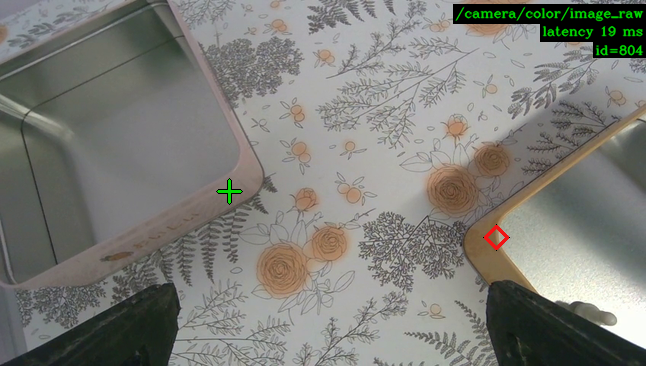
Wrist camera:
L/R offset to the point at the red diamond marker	right: 98 millimeters
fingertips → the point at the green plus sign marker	165 millimeters
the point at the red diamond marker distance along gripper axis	90 millimeters
